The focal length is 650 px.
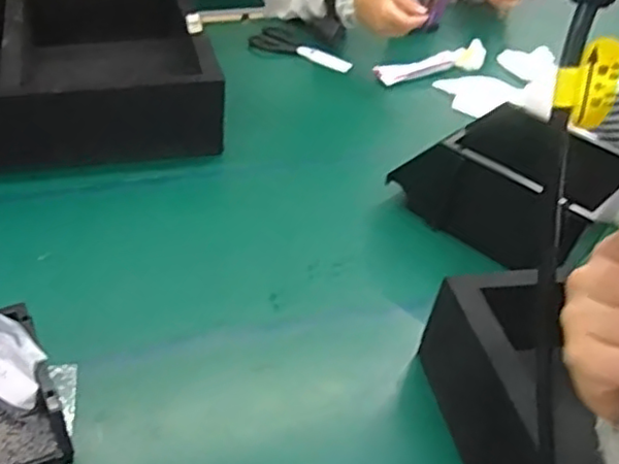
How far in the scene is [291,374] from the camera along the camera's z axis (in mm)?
687

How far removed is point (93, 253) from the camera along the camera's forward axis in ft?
2.526

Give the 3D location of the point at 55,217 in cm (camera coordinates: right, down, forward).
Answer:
(-32.7, -1.8, 79.6)

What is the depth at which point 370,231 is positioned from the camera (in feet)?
2.878

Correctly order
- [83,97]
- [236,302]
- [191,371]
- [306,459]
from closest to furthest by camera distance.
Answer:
[306,459] < [191,371] < [236,302] < [83,97]

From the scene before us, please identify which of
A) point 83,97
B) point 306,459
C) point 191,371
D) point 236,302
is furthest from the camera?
point 83,97

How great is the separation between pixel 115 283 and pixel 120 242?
0.058 m

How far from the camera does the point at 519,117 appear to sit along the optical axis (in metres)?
0.909

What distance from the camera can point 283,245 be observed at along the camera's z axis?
81.7cm

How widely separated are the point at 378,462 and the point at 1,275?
1.585 feet

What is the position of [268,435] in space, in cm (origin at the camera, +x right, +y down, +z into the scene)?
(-4.2, 20.3, 62.5)

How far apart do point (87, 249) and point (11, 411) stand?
0.823ft

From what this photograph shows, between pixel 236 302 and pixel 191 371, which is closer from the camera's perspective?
pixel 191 371

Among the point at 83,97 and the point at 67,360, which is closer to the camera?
the point at 67,360

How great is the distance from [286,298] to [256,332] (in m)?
0.061

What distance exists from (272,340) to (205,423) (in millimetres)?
131

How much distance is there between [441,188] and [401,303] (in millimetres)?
185

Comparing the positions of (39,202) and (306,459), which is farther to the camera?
(39,202)

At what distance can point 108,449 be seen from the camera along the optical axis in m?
0.579

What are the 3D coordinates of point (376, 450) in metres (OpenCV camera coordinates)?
(0.062, 0.213, 0.622)

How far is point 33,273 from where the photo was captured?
74.5cm

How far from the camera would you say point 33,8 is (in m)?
1.158

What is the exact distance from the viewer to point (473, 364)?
622 mm
